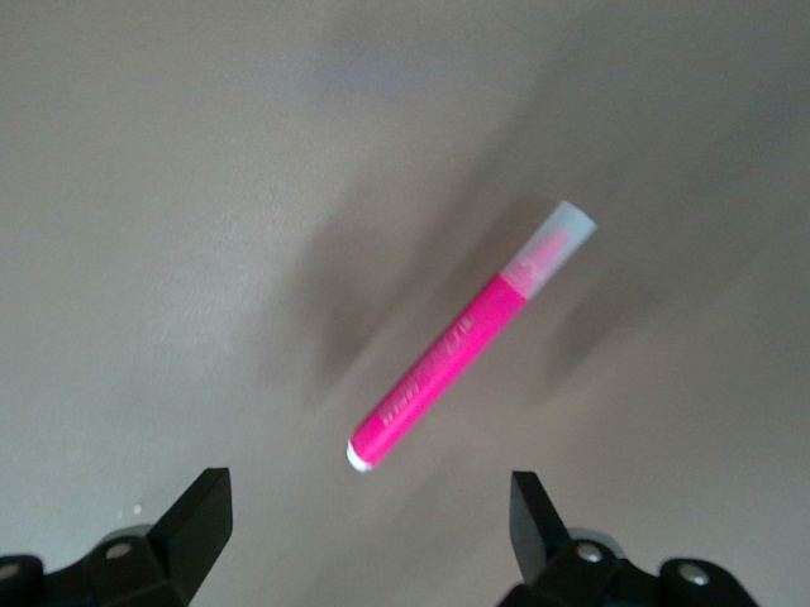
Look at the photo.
What would a ruler say the magenta-pink pen located at (563,233) is, lengthwise, in cm? Digits only.
13.4
What's the grasp width for the magenta-pink pen located at (563,233), in cm? Digits only.
1.6
Depth to the magenta-pink pen located at (563,233), please. (in cm) Digits only.
17.8
